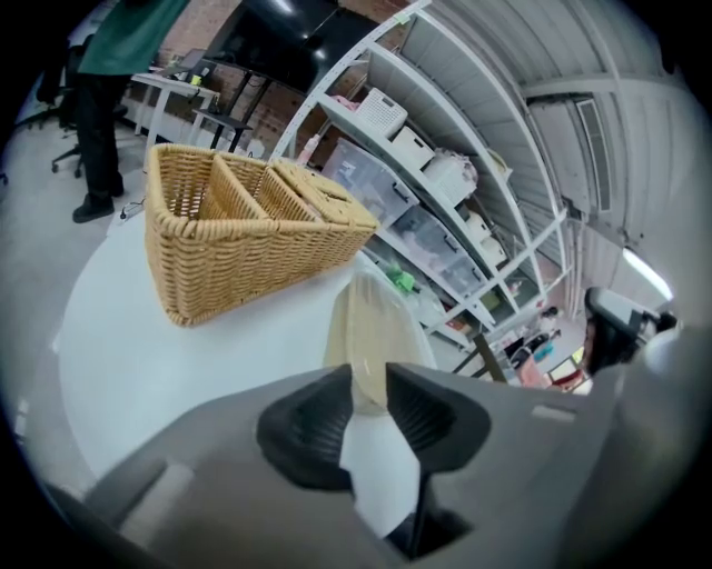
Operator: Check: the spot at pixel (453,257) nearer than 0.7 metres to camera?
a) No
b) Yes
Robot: a)
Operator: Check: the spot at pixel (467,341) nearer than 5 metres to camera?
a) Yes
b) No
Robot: a)
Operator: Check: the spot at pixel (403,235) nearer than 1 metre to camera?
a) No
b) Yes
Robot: a)
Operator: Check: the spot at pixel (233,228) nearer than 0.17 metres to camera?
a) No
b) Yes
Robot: b)
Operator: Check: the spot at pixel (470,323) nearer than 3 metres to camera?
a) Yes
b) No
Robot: a)
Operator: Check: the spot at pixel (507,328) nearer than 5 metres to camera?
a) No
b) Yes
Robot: b)
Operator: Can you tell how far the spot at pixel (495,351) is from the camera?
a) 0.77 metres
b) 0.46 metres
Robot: a)
